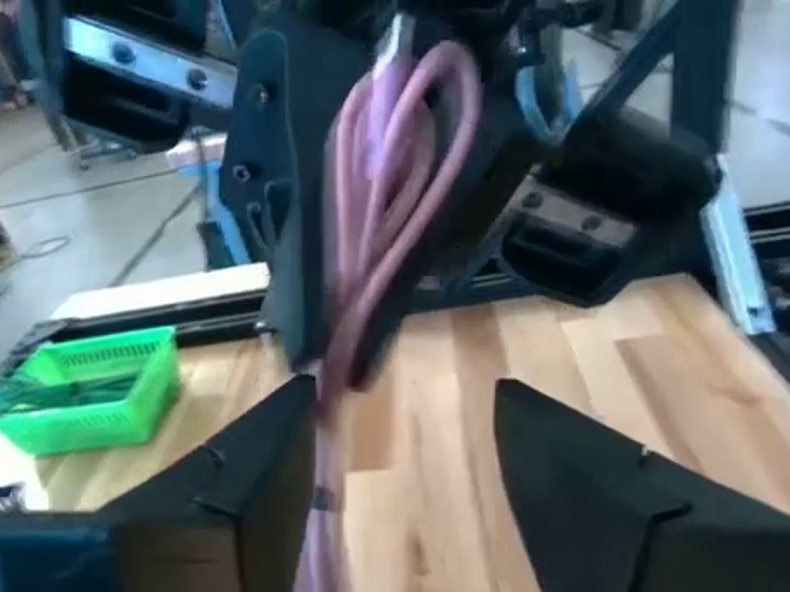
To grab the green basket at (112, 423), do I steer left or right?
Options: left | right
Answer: left
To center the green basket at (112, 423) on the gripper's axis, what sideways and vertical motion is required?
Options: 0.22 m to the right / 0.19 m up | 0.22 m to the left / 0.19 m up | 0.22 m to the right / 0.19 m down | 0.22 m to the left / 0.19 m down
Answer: 0.22 m to the left / 0.19 m down
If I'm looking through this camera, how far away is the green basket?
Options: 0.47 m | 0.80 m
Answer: 0.47 m
